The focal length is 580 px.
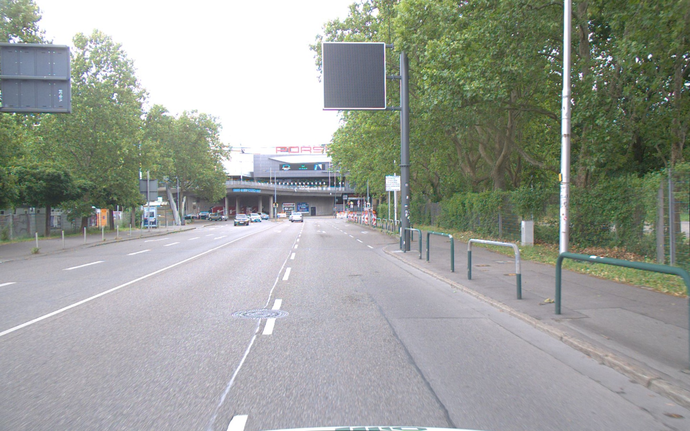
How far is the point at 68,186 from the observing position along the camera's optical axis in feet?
116

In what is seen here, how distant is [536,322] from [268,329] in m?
3.66

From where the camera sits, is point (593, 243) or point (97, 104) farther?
point (97, 104)

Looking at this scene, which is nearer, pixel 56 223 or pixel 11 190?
pixel 11 190

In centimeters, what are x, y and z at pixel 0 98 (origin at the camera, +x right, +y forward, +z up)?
(-1559, 2586, 481)

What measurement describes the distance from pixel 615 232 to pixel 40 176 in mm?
31911

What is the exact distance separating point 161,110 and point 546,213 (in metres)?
63.8

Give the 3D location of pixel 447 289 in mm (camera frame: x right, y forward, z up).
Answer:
(2018, 12026, -1531)

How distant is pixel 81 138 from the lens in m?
43.1

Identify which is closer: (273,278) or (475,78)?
(273,278)

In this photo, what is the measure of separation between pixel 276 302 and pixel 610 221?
13941mm

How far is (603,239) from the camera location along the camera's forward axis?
21.0 meters

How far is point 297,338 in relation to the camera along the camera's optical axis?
7237mm

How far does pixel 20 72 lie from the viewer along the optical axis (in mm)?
21536

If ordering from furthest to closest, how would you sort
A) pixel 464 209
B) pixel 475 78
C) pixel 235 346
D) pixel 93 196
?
pixel 93 196 → pixel 464 209 → pixel 475 78 → pixel 235 346

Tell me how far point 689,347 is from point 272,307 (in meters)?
5.87

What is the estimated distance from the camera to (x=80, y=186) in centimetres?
3745

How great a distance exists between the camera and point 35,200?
117 feet

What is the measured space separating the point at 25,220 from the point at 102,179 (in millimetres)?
6741

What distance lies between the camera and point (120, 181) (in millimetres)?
49088

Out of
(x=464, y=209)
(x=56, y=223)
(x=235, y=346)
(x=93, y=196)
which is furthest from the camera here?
(x=93, y=196)

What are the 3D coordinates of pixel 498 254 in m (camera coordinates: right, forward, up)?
(4.97, 19.54, -1.35)

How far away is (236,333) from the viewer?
7533 millimetres
